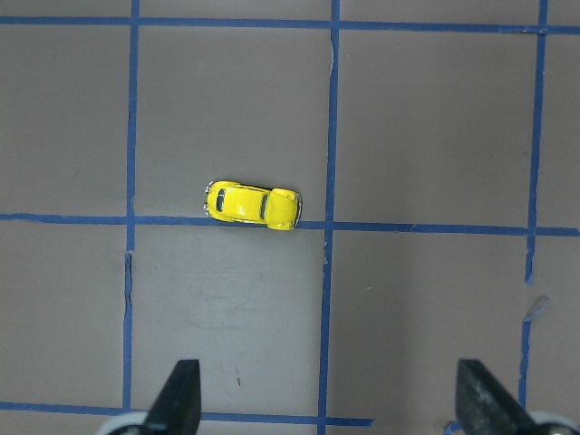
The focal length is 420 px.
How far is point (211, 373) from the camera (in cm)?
51.5
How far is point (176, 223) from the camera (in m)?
0.512
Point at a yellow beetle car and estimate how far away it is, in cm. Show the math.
Location: (232, 201)
Endpoints: (205, 198), (300, 212)
Apparent span = √((300 − 205)² + (212 − 198)²) = 96 px
Real span ≈ 11.2 cm
Depth = focal length × real span ÷ apparent span = 420 × 11.2 ÷ 96 = 49.0 cm
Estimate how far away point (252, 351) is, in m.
0.513
